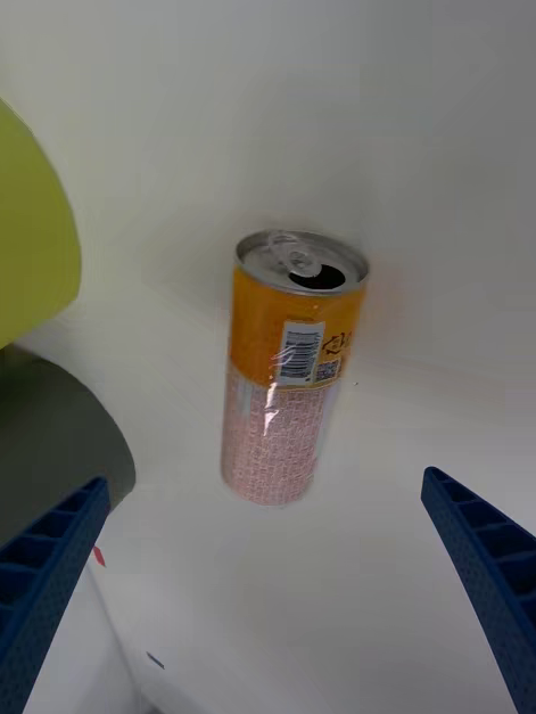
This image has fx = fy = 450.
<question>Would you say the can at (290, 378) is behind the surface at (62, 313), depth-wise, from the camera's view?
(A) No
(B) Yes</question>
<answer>(A)</answer>
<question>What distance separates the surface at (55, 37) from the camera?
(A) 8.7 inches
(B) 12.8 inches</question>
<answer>(A)</answer>
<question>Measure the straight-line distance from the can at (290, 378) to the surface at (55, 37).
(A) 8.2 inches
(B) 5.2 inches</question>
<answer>(A)</answer>
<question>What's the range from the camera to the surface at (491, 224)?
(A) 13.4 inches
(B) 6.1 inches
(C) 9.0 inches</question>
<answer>(B)</answer>
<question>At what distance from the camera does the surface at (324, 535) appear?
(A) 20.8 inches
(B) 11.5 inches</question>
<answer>(B)</answer>
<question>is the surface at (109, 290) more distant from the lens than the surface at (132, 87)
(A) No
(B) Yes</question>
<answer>(B)</answer>
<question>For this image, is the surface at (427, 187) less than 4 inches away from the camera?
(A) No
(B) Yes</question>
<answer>(A)</answer>
